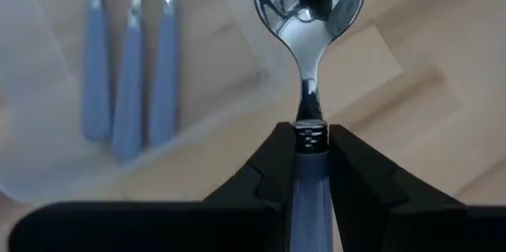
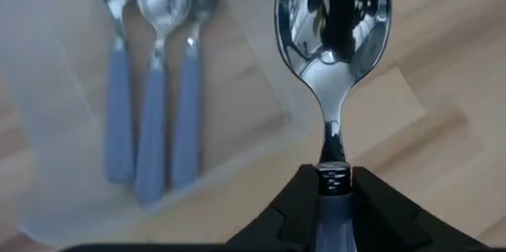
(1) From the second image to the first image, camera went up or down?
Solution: Down.
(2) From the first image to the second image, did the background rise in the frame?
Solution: No.
